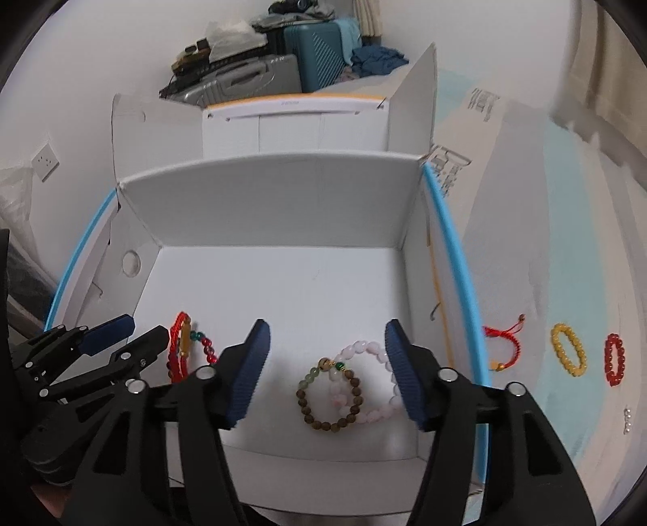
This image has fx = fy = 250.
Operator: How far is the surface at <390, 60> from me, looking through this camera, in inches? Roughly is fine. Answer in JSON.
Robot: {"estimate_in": 30}
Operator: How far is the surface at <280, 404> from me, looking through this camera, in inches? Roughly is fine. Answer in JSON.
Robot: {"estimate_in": 8}
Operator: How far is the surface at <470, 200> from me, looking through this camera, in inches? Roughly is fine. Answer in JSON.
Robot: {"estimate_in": 13}
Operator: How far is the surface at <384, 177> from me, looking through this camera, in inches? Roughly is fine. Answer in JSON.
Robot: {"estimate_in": 8}
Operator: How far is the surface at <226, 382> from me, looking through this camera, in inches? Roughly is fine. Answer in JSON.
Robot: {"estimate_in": 3}
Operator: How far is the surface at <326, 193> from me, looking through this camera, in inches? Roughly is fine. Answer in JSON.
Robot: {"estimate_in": 9}
